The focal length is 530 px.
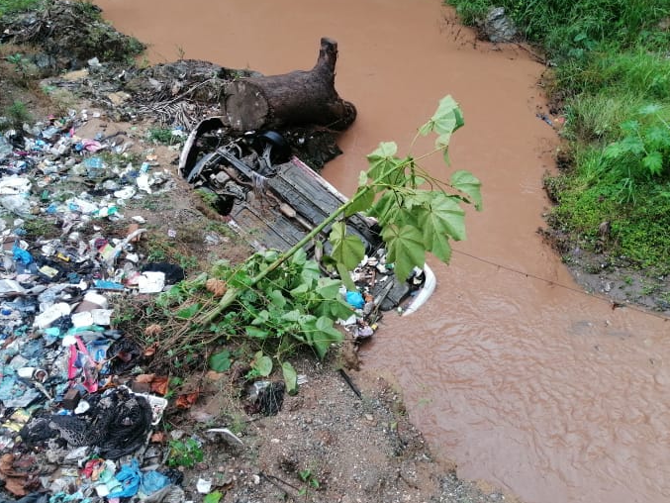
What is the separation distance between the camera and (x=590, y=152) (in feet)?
19.5

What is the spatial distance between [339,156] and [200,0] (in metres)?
4.11

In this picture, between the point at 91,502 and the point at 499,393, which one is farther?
the point at 499,393

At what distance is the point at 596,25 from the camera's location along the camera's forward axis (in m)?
7.48

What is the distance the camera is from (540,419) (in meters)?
4.05

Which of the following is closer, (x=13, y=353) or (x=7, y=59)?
(x=13, y=353)

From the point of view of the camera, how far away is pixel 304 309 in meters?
3.64

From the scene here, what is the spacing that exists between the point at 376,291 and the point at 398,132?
2.66 m

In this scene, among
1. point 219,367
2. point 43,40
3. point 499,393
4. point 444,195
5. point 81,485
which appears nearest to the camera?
point 444,195

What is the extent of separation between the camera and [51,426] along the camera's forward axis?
2.86 meters

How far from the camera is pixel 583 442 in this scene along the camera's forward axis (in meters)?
3.94

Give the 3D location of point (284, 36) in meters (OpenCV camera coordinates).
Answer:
(-0.74, -3.17, 7.70)

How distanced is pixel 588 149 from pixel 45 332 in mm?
5690

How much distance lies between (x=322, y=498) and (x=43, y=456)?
152cm

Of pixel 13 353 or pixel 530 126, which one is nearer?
pixel 13 353

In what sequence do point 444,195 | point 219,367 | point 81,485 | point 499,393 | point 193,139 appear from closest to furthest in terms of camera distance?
point 444,195 → point 81,485 → point 219,367 → point 499,393 → point 193,139

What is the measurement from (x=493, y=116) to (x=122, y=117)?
4432 mm

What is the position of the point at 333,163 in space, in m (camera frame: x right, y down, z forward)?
(-0.03, -1.02, 6.11)

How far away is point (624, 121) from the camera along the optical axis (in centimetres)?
603

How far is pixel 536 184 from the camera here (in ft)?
19.4

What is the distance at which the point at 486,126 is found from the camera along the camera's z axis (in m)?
6.53

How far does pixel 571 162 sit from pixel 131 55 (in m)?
5.71

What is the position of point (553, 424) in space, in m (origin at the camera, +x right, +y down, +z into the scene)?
(1.64, 1.29, 4.03)
